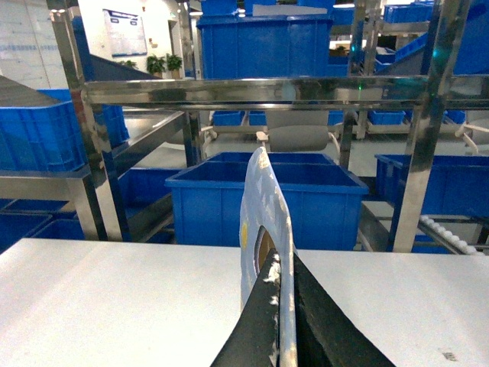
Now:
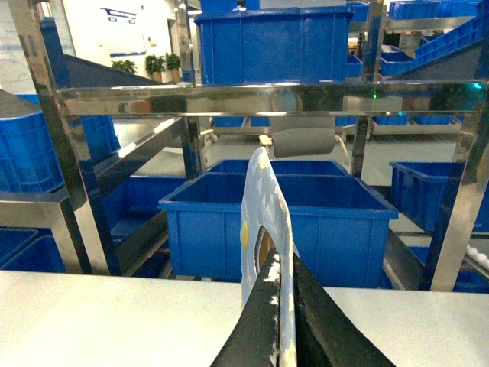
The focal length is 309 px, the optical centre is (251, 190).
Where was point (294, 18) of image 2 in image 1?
[282, 24]
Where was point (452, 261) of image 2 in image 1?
[409, 226]
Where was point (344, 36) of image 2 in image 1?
[325, 40]
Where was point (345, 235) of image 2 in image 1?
[324, 208]
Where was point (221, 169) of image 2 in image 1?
[220, 159]
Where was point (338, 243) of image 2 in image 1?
[318, 215]
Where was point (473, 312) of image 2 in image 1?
[425, 267]
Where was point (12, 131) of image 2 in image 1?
[43, 118]
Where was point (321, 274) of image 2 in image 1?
[304, 243]
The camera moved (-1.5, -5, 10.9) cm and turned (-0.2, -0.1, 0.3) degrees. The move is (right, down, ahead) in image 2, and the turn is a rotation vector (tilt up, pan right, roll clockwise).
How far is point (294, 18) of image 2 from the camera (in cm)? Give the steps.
Same point in image 1: (282, 24)
Lens distortion: small
With the camera's turn undone = (282, 24) rotated by (0.2, 0.1, -0.3) degrees = (282, 22)
Shift in x = 282 - 294 = -12 px
Pixels from centre = 282 - 251 = 31 px
Depth = (focal length * move right - pixels from centre * move ahead) / shift = (309 * (-1.5) - 31 * 10.9) / (-12) = (-463.5 - 337.9) / (-12) = -801.4 / (-12) = 66.8 cm
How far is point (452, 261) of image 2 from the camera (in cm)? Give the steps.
Same point in image 1: (409, 226)
Lens distortion: small
With the camera's turn undone = (409, 226) rotated by (0.2, 0.1, -0.3) degrees = (410, 224)
Shift in x = 410 - 452 = -42 px
Pixels from centre = 410 - 251 = 159 px
Depth = (focal length * move right - pixels from centre * move ahead) / shift = (309 * (-1.5) - 159 * 10.9) / (-42) = (-463.5 - 1733.1) / (-42) = -2196.6 / (-42) = 52.3 cm
